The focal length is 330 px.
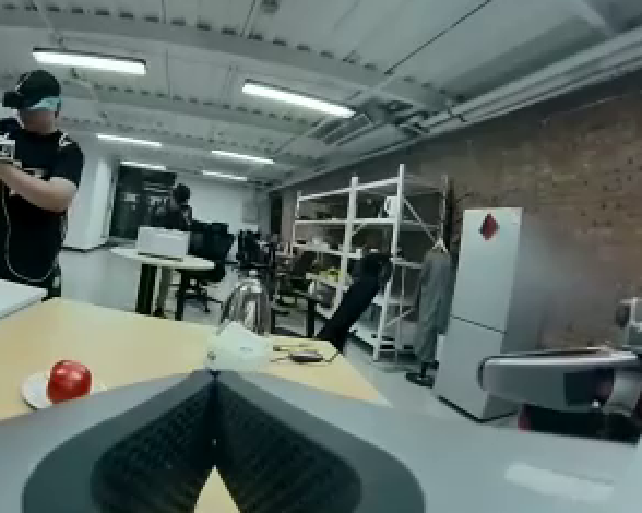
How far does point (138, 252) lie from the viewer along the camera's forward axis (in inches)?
100.64

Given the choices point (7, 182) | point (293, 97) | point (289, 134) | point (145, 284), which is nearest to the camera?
point (7, 182)

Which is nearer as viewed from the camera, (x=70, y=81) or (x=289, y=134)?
(x=70, y=81)

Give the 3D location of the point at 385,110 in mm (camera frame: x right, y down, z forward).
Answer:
(841, -1724, 3883)

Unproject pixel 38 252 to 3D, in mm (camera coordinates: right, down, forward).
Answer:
(-1088, 10, 978)

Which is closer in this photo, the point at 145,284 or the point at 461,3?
the point at 461,3

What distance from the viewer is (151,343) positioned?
78.6 cm

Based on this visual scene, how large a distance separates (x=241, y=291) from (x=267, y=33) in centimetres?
259.5

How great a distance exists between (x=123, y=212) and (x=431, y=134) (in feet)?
15.520

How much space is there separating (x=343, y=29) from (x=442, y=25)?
0.786m

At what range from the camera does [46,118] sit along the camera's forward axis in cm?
92.7

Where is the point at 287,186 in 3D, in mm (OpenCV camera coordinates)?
(-545, -1189, 5575)

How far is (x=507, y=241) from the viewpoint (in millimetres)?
2352

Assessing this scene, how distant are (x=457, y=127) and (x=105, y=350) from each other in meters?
3.658

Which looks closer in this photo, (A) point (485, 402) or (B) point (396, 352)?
(A) point (485, 402)

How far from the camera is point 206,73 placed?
322.0 centimetres

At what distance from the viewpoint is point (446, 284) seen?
2904 mm

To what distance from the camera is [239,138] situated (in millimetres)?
4958

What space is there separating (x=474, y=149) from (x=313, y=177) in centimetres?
280.0

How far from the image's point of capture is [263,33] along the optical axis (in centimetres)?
249.4

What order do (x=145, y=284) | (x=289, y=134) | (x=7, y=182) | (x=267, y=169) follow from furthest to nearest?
(x=267, y=169) > (x=289, y=134) > (x=145, y=284) > (x=7, y=182)

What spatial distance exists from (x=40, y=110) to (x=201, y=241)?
3468 mm

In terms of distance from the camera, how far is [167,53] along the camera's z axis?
2738mm
